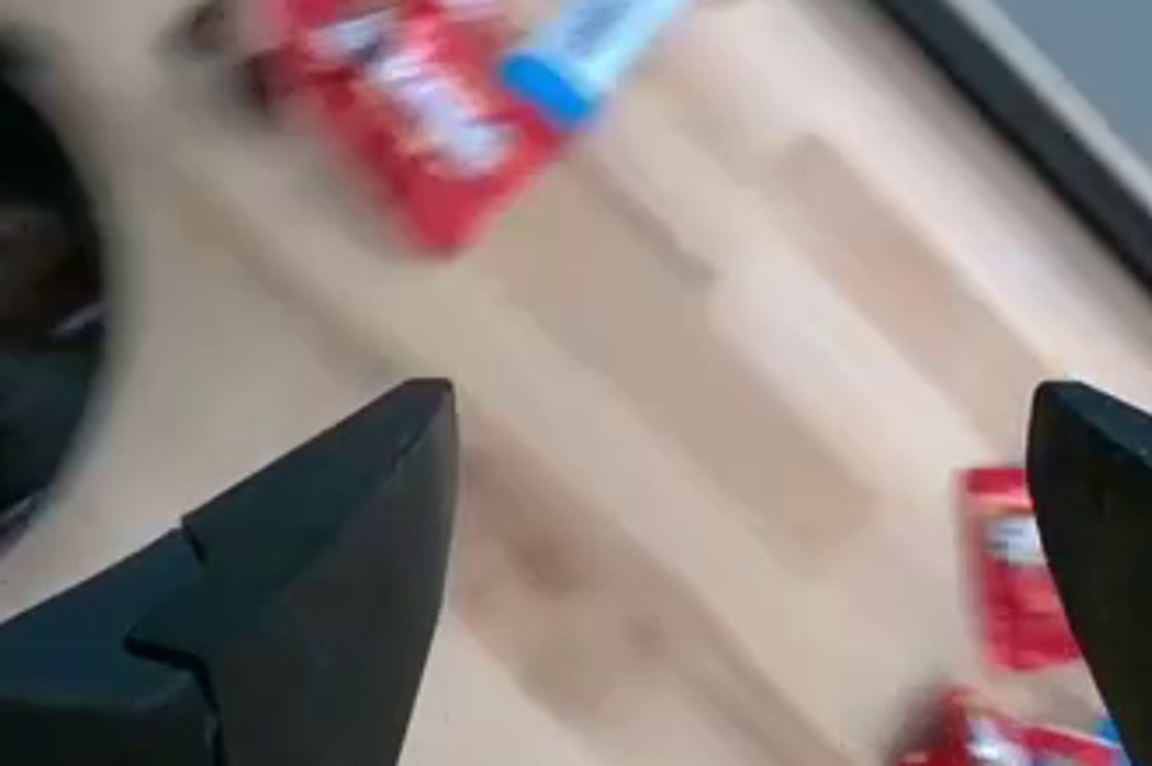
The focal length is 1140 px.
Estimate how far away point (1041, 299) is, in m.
0.45
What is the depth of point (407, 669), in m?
0.09
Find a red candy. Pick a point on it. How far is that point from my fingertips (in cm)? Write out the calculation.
Where the fingertips would meet: at (778, 445), depth ~ 10.9 cm
Red candy: at (1017, 603), depth ~ 41.0 cm
Forward = object depth - fingertip depth = 41.0 - 10.9 = 30.1 cm
Right of the fingertips ~ 11.6 cm
Down from the fingertips ~ 10.9 cm
Total distance = sqrt(forward**2 + right**2 + down**2) = sqrt(30.1**2 + 11.6**2 + 10.9**2) = 34.0 cm
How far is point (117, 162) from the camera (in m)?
0.36
